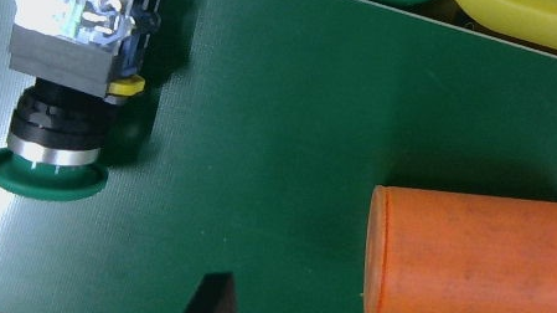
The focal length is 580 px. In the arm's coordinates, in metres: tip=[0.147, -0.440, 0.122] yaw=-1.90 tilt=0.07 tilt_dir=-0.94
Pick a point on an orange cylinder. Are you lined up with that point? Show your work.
Orange cylinder: pixel (493, 272)
Where the gripper would land: (400, 258)
Gap right in the image ≈ 0.029 m
Gap up in the image ≈ -0.005 m
Image right, in the arm's axes = (cos(yaw), sin(yaw)) = (cos(-1.90), sin(-1.90)) = (-0.323, -0.946)
Image up, in the arm's axes = (-sin(yaw), cos(yaw)) = (0.946, -0.323)
Move = gap right × image right + gap up × image up = 0.029 × (-0.323, -0.946) + (-0.005) × (0.946, -0.323) = (-0.014, -0.026) m
New position = tip + move = (0.147, -0.440) + (-0.014, -0.026) = (0.133, -0.466) m
Distance to move = √((-0.014)² + (-0.026)²) = 0.030 m
Lined up (within 0.02 m)? 0.030 ≥ 0.02, so no
